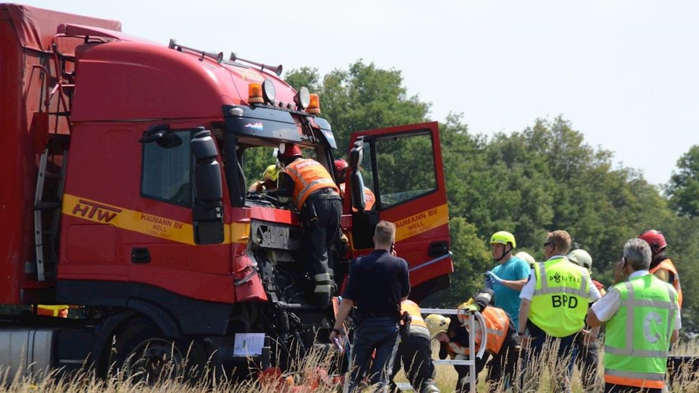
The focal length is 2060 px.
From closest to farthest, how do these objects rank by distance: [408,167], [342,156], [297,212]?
[297,212], [408,167], [342,156]

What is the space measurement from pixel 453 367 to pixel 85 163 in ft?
20.3

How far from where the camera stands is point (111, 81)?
717 inches

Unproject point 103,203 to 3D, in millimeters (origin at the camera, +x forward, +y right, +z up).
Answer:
(18040, -2154, -64)

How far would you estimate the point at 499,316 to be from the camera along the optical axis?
18743mm

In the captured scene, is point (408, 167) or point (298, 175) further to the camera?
point (408, 167)

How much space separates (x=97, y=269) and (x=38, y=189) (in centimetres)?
92

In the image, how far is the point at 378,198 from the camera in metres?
20.9

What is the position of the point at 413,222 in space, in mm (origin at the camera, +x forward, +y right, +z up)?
(20593, 642, -263)

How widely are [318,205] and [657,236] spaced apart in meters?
3.26

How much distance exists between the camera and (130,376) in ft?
54.7

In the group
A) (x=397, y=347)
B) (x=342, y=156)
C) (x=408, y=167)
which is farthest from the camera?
(x=342, y=156)

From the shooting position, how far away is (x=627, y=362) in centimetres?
1427

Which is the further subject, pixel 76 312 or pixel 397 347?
pixel 76 312

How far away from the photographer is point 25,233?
1831cm

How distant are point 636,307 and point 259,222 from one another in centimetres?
453

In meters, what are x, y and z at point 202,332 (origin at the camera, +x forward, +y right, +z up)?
(17.63, -1.25, -1.16)

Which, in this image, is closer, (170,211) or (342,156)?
(170,211)

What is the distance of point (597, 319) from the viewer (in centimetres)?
1445

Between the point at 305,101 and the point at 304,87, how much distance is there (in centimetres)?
31

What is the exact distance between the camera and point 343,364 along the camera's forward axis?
62.0ft

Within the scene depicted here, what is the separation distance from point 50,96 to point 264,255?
2.46m

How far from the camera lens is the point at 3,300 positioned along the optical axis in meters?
18.3
